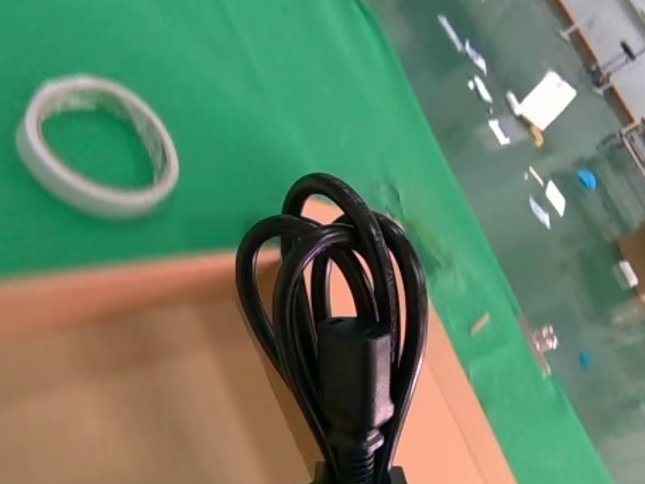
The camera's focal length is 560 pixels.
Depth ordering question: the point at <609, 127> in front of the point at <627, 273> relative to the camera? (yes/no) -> no
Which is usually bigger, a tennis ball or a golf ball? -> A tennis ball
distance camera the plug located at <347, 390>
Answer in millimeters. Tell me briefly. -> From the lens, the plug located at <347, 390> is about 126 millimeters away.
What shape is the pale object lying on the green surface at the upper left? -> A ring
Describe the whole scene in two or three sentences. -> A coiled black power cable with a connector is held above an open cardboard box on a green surface. A roll of pale tape lies on the green surface nearby. Beyond the edge, a greenish floor is scattered with scraps of paper and other small bits of litter.
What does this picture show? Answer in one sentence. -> It shows a bundled black power cord in front of an open cardboard box, with a tape roll on a green surface and a littered floor in the background.
